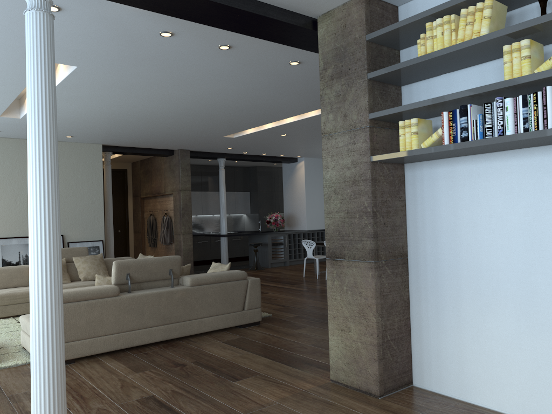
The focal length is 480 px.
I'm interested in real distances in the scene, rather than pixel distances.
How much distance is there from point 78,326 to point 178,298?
3.54ft

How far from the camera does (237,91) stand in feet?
20.3

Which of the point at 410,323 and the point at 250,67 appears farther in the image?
the point at 250,67

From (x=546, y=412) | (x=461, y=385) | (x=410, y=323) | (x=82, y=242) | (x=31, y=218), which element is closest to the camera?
(x=31, y=218)

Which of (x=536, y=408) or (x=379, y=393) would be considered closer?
(x=536, y=408)

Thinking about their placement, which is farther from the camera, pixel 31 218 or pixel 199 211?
pixel 199 211

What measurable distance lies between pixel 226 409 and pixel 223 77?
144 inches

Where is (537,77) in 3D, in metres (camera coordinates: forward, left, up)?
(2.61, -1.42, 0.71)

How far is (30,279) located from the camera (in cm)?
276

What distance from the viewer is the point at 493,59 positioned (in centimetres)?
319

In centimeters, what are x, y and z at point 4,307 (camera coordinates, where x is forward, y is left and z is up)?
(687, 391, -144)

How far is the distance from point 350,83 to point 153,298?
308 cm

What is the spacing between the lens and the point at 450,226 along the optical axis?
137 inches

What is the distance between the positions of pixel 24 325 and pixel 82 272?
300 cm

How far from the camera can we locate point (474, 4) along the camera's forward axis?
298 cm

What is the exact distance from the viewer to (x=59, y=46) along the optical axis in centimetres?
442

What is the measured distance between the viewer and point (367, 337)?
358cm

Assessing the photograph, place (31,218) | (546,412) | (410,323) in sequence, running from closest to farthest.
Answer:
(31,218) → (546,412) → (410,323)

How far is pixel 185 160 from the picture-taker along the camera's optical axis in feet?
36.7

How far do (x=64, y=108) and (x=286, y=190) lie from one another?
8.10m

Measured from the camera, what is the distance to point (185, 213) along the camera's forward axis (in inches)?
438

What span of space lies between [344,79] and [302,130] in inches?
218

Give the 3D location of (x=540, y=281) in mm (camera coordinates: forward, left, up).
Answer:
(2989, -1653, -463)
